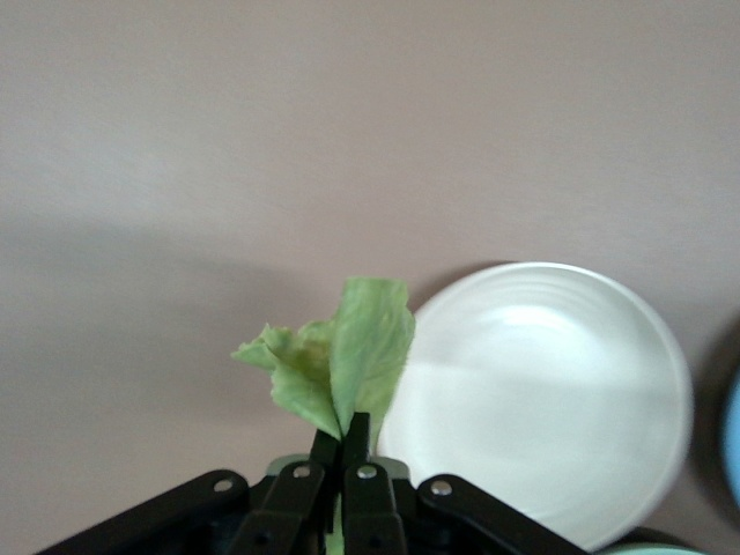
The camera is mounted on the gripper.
Quick one: depth of pixel (567, 253)? No need to be exact.
292 millimeters

Give the depth of pixel (57, 209) relative to the camera. No need to be exact.
289 millimeters

Depth of pixel (150, 57) from the viewer? No need to be exact.
280 millimeters

Estimate how far from the lens pixel (415, 118) is. No need to be exact.
284 millimeters

Give me the direct distance from pixel (57, 209) to pixel (614, 163). No need to be exact.
362 millimeters

Say the depth of pixel (614, 163). No need to be exact.
287 millimeters

Is it more than 400 millimeters from the camera to pixel (655, 456)? (Y/N)
N

